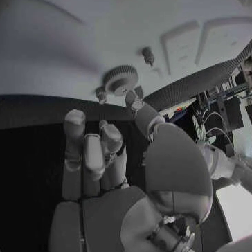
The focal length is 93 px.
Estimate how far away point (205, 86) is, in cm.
34.9
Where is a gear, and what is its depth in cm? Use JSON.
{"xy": [120, 79], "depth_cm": 12.9}
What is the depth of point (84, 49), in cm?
7.4
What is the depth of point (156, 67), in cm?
14.8
